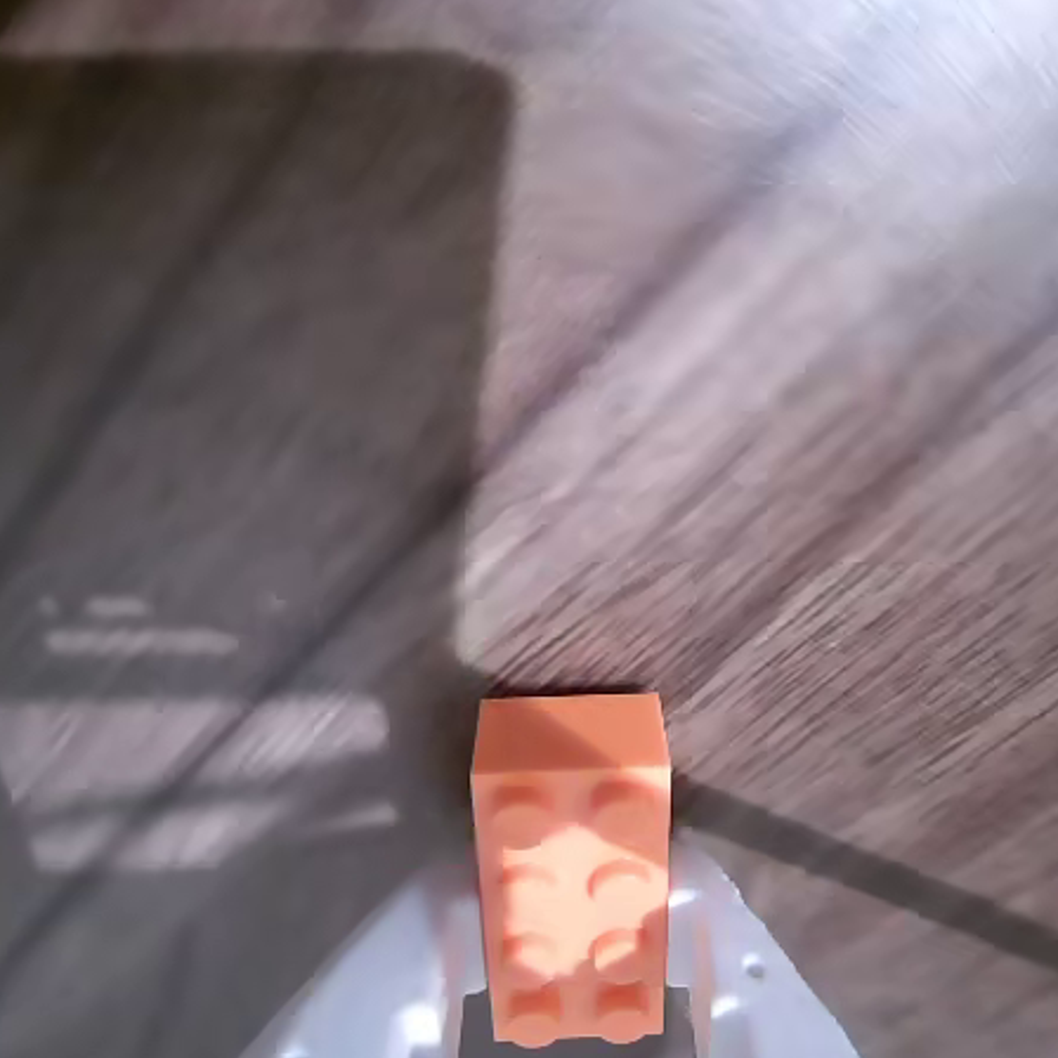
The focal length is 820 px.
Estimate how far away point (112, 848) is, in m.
0.110
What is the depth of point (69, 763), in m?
0.105
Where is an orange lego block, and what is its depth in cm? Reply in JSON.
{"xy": [572, 771], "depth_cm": 8.2}
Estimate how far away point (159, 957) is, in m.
0.118
